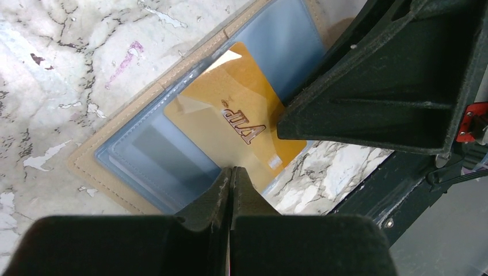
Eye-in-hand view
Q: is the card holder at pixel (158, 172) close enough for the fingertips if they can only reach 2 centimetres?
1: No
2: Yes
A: 1
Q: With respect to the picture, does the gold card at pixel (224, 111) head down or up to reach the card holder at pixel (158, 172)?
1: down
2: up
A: 1
